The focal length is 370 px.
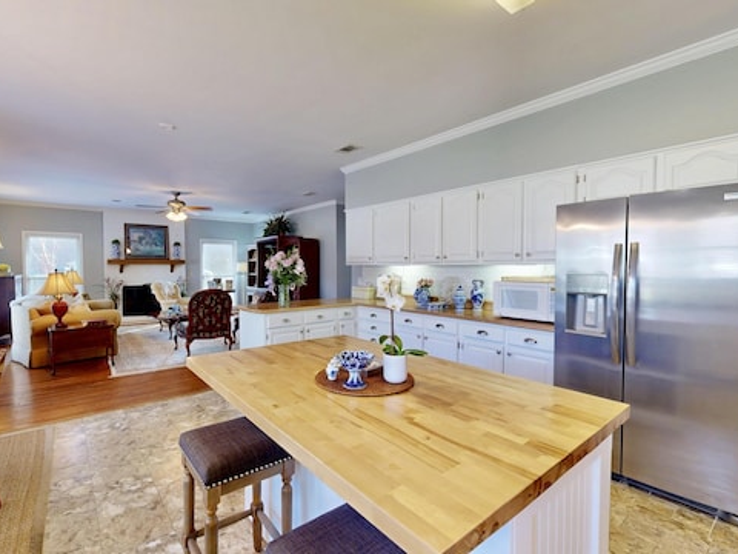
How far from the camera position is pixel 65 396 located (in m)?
3.73

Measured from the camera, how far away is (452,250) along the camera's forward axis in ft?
12.9

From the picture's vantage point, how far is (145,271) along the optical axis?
8817 millimetres

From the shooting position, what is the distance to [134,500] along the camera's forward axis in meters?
2.12

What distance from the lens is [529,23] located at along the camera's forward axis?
2.15m

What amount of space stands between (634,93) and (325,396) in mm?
2976

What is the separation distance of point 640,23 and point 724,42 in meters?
0.63

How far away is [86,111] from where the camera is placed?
2.99 m

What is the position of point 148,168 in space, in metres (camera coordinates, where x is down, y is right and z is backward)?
(-1.46, -3.00, -4.80)

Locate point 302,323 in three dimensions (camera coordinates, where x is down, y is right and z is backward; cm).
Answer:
(52, -76, -407)

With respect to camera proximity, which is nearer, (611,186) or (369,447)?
(369,447)

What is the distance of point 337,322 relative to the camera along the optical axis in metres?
4.42

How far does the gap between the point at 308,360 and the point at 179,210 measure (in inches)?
210

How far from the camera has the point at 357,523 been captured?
108 centimetres

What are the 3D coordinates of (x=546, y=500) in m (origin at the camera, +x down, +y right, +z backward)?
(0.59, 0.46, -1.04)

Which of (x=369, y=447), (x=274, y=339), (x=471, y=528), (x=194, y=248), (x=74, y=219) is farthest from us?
(x=194, y=248)

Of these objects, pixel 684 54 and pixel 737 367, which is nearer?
pixel 737 367

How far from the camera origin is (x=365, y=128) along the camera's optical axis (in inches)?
143

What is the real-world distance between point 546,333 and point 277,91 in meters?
2.72

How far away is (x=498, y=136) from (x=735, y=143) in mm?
1591

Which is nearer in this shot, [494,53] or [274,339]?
[494,53]

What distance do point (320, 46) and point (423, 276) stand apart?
2938 millimetres

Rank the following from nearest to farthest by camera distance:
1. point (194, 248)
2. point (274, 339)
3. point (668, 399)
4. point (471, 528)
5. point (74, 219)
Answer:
point (471, 528) → point (668, 399) → point (274, 339) → point (74, 219) → point (194, 248)
